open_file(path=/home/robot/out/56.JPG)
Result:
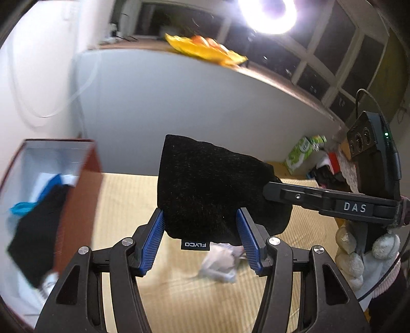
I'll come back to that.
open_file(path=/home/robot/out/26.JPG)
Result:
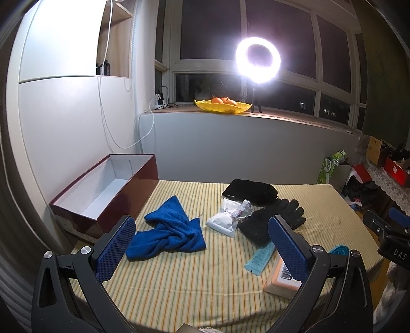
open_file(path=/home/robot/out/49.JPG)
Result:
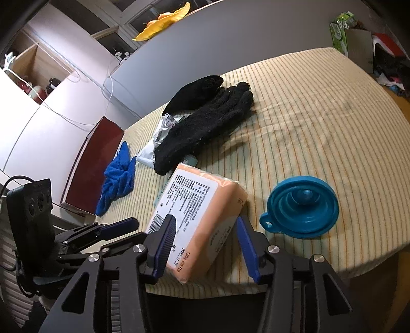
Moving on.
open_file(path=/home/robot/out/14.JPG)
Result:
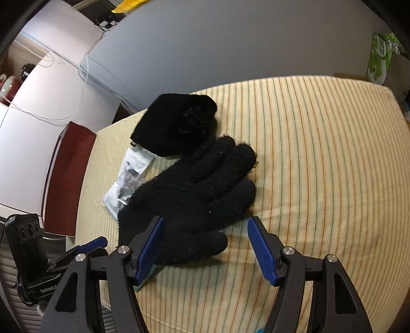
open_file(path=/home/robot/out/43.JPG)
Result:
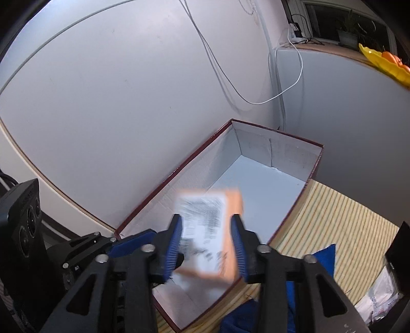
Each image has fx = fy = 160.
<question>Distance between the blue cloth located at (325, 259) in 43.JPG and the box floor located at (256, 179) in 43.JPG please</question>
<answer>20.3cm</answer>
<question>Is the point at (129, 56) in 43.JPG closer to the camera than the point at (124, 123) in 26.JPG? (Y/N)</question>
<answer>Y</answer>
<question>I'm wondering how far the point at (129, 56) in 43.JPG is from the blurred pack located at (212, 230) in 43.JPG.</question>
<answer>22.2cm</answer>
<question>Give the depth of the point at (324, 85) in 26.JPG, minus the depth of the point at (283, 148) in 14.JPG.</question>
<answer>104.7cm</answer>
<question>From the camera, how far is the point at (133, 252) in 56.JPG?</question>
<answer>6.9cm</answer>
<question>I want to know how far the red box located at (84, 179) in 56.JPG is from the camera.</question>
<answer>18.2cm</answer>
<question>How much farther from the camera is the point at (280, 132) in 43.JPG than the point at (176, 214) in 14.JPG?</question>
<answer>6.8cm</answer>
